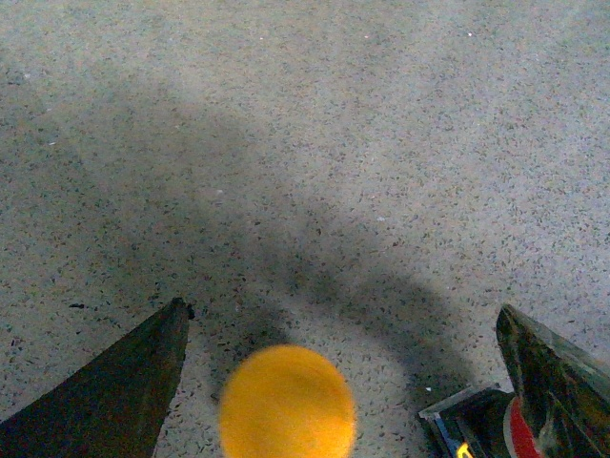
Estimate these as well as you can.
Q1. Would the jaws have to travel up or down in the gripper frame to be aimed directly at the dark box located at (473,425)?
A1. down

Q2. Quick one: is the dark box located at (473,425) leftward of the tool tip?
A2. no

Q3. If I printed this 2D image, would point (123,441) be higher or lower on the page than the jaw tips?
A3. lower

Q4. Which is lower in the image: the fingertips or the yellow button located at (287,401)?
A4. the yellow button located at (287,401)

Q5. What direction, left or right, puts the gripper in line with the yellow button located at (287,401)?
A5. left

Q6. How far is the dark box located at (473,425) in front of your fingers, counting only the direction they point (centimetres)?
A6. 0.9

